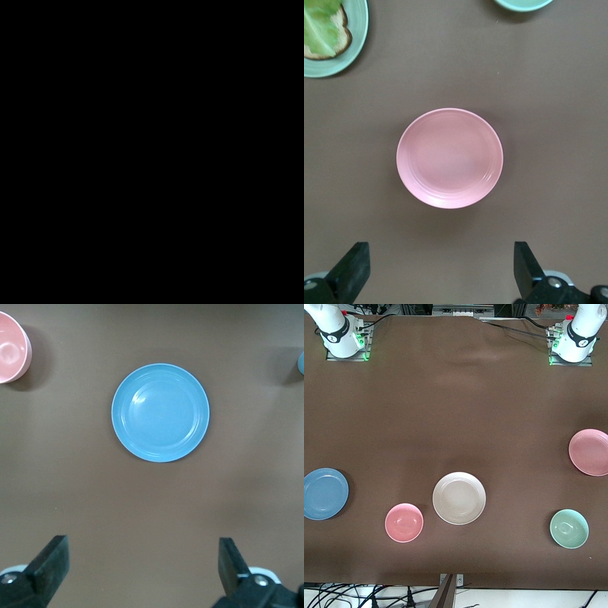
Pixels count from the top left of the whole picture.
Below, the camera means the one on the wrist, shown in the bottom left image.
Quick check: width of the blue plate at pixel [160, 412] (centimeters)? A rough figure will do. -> 20cm
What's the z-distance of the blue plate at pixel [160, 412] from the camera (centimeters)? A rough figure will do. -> 54cm
